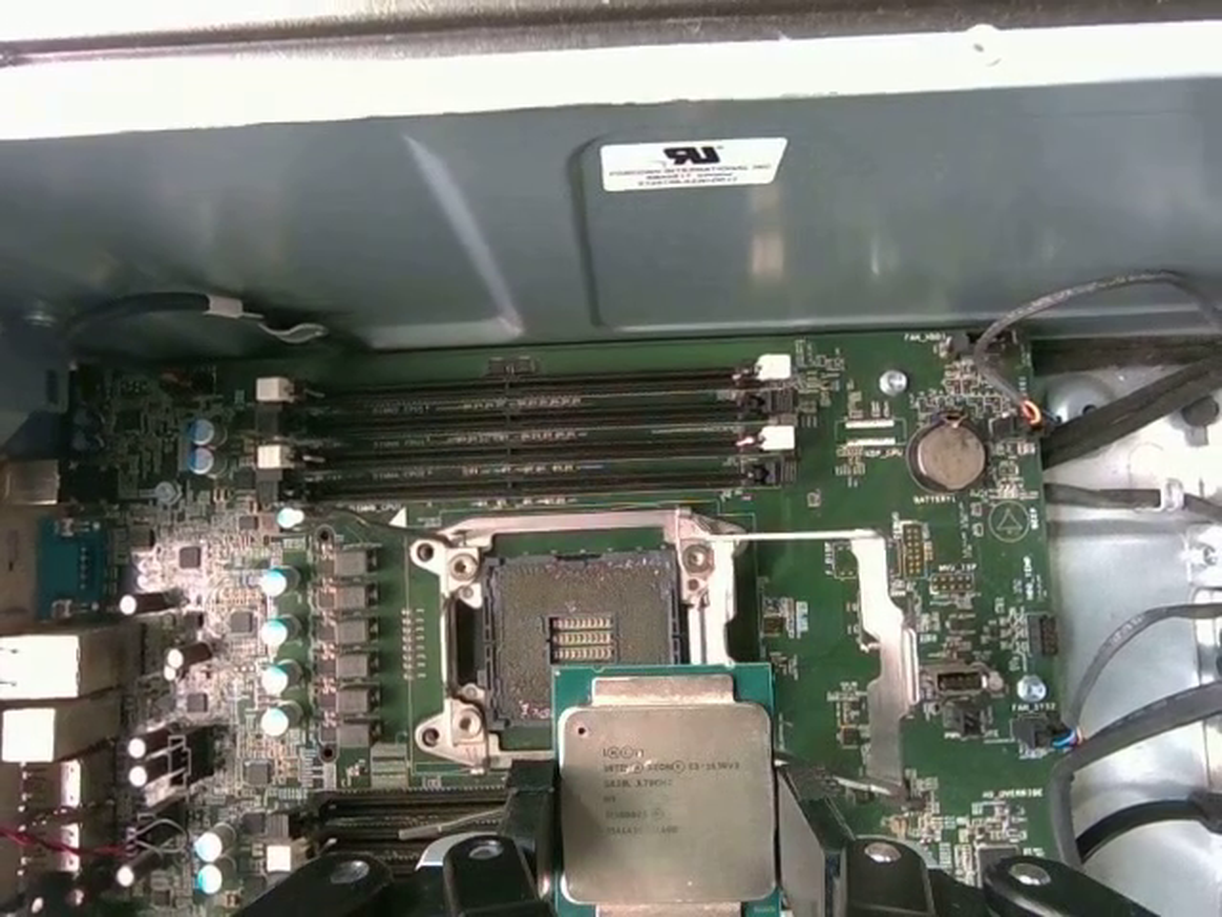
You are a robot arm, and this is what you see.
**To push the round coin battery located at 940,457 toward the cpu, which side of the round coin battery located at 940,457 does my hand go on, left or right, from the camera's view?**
right

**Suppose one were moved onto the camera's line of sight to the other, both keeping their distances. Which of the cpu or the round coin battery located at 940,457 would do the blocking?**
the cpu

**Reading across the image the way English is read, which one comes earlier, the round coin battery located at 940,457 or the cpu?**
the cpu

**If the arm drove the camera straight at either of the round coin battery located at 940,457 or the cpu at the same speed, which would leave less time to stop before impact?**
the cpu

